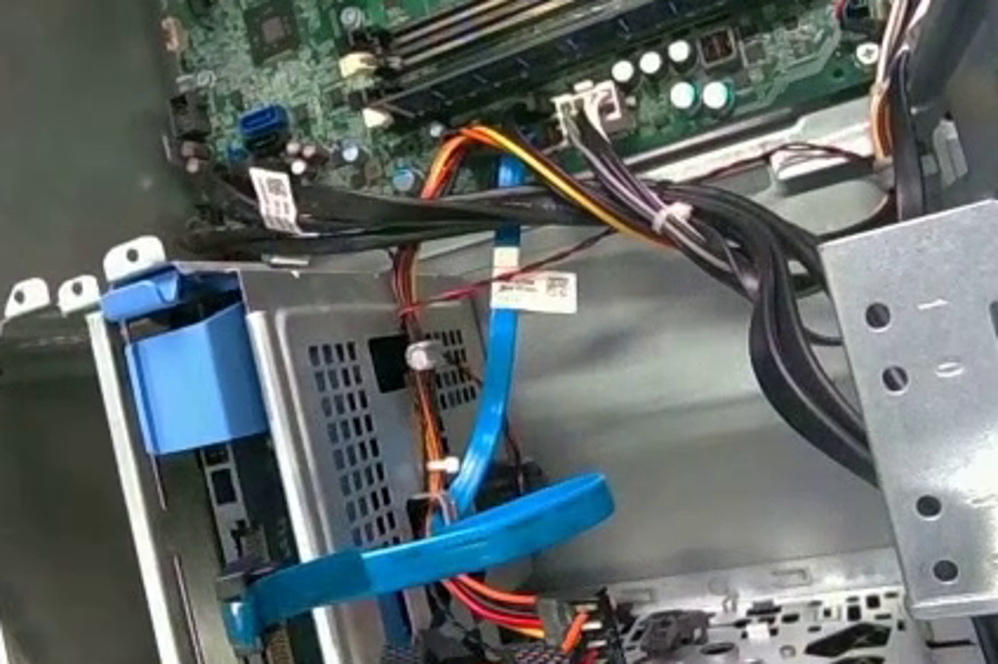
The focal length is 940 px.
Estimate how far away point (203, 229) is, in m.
0.325
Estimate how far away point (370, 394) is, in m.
0.252
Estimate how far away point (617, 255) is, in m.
0.323
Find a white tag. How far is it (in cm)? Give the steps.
Location: (274, 187)
Edges: (268, 171), (286, 232)
Apparent size = √((286 - 268)² + (232 - 171)²) = 64 px
Actual size ≈ 2.0 cm
Distance from the camera = focal length · actual size / apparent size = 940 · 2.0 / 64 = 29.4 cm
